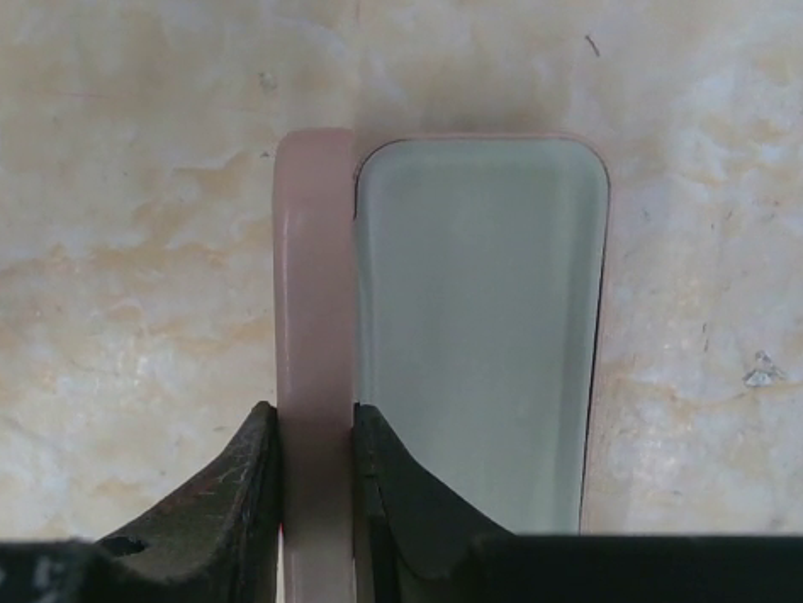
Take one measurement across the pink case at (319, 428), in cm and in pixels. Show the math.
Real span ≈ 1.4 cm
Edges: (280, 428), (350, 428)
Span in the image = 350 - 280 = 70 px
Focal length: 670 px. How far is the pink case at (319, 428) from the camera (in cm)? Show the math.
Distance = focal length * real span / span in the image = 670 * 1.4 / 70 = 13.4 cm
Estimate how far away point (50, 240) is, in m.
0.250
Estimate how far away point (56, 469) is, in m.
0.265
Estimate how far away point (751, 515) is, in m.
0.221
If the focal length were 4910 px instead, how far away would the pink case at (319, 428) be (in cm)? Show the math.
Distance = focal length * real span / span in the image = 4910 * 1.4 / 70 = 98.2 cm
